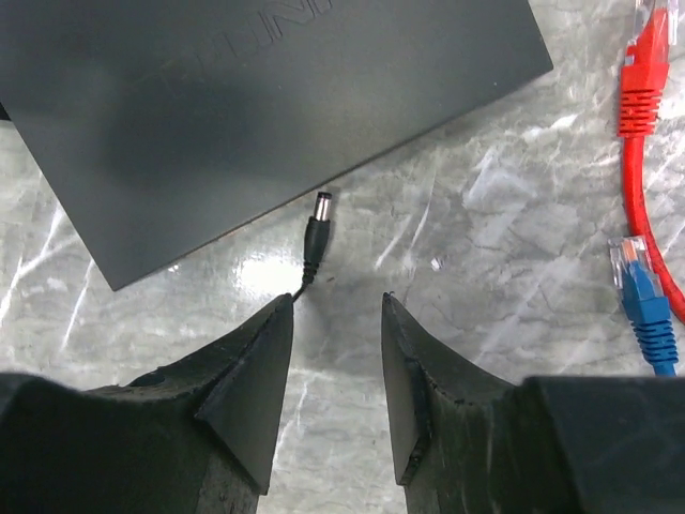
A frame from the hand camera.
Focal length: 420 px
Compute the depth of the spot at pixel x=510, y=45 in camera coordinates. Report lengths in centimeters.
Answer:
11.8 centimeters, roughly.
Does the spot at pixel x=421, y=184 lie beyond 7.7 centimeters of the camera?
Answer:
yes
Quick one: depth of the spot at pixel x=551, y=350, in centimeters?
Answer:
Around 16.1 centimeters.
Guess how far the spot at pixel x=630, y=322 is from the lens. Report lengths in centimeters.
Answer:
The depth is 15.5 centimeters.
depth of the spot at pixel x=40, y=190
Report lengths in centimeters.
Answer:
Approximately 16.8 centimeters.
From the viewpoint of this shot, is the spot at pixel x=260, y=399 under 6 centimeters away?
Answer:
no
